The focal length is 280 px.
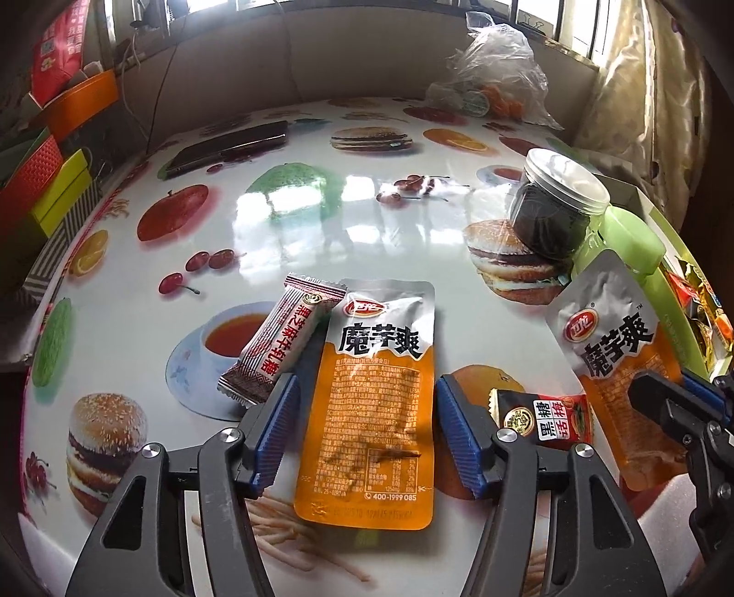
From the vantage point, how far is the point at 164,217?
8.17 inches

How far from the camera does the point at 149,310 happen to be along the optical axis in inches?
5.90

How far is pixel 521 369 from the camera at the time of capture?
12.9 cm

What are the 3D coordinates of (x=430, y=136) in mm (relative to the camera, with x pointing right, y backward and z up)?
(80, -291, 209)

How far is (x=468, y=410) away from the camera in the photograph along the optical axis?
0.089 metres

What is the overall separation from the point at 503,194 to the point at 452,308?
0.486 ft

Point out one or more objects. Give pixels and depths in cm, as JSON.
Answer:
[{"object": "small dark red candy", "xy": [545, 415], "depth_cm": 10.0}]

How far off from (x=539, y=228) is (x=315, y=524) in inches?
8.63

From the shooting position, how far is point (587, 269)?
0.320ft

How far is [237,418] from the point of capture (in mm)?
116

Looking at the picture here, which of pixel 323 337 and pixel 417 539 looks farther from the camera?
pixel 323 337

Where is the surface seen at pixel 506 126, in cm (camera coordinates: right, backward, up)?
(23.5, -35.3, 30.1)

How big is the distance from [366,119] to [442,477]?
40.2cm

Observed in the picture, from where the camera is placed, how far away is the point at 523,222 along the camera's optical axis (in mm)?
177

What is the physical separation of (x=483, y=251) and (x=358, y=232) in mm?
86

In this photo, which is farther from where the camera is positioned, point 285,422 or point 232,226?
point 232,226

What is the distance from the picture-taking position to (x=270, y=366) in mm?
114

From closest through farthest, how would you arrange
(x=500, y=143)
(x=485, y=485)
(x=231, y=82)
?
(x=485, y=485), (x=500, y=143), (x=231, y=82)
